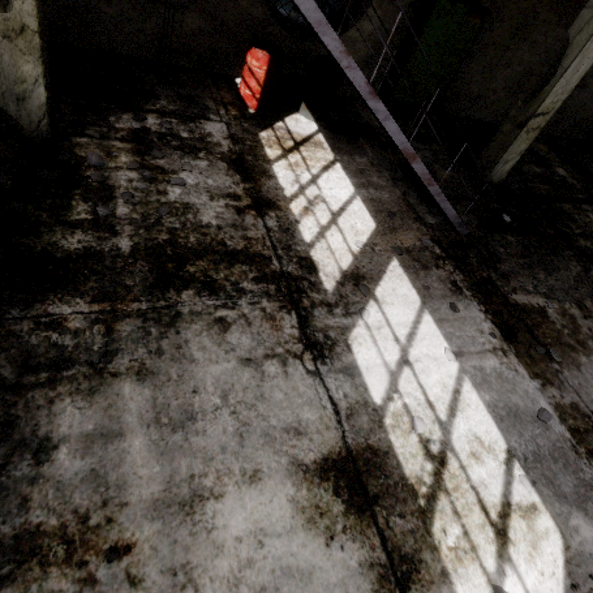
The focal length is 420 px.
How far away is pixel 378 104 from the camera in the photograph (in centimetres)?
428

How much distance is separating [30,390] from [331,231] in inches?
152

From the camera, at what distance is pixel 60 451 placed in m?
3.14

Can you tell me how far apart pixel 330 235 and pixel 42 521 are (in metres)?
4.18

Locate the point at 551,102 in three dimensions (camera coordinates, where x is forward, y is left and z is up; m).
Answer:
(6.99, -4.53, 3.45)

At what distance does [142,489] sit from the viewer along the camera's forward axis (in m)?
3.16

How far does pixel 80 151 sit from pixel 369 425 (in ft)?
15.5

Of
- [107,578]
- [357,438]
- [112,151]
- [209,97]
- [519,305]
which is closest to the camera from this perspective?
[107,578]

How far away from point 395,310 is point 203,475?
9.43 ft

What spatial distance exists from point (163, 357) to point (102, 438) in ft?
2.62

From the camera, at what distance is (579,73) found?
6.64 m

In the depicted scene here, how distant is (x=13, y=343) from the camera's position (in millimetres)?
3505

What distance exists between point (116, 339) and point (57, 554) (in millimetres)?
1583

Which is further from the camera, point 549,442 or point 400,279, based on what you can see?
point 400,279

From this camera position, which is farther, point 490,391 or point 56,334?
point 490,391

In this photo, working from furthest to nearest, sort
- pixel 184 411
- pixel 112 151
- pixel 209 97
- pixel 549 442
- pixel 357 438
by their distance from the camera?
pixel 209 97 → pixel 112 151 → pixel 549 442 → pixel 357 438 → pixel 184 411

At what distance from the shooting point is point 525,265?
674cm

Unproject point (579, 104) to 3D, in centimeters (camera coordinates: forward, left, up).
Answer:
(1143, -820, 557)

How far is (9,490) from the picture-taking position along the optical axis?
2.92 metres

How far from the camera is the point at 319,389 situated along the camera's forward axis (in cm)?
411

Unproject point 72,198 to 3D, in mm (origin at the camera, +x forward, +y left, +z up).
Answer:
(4660, 2517, 1116)

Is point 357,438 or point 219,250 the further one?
point 219,250

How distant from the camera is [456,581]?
3424 millimetres
